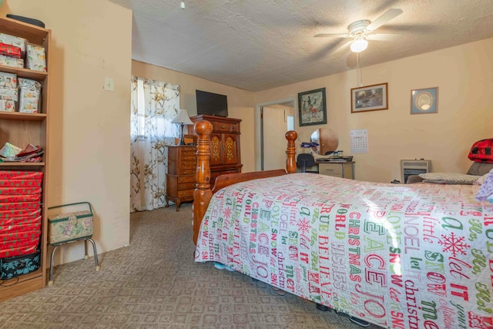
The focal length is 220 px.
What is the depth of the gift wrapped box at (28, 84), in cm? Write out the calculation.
Edge pixels: (18, 82), (41, 85)
Physical size ≈ 16.7 cm
Size in pixels = sqrt((41 - 18)^2 + (85 - 82)^2) = 23 px
Depth = focal length * physical size / size in pixels = 220 * 16.7 / 23 = 159.7 cm
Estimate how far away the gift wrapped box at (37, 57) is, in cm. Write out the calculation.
Edge pixels: (36, 44), (36, 71)
Physical size ≈ 18.1 cm
Size in pixels = 71 - 44 = 27 px
Depth = focal length * physical size / size in pixels = 220 * 18.1 / 27 = 147.5 cm
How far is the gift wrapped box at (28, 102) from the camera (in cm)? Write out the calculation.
Edge pixels: (29, 88), (29, 113)
Physical size ≈ 17.3 cm
Size in pixels = 113 - 88 = 25 px
Depth = focal length * physical size / size in pixels = 220 * 17.3 / 25 = 152.2 cm
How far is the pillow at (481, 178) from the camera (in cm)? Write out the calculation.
Edge pixels: (488, 173), (477, 185)
Physical size ≈ 12.8 cm
Size in pixels = sqrt((488 - 477)^2 + (185 - 173)^2) = 16 px
Depth = focal length * physical size / size in pixels = 220 * 12.8 / 16 = 176.0 cm
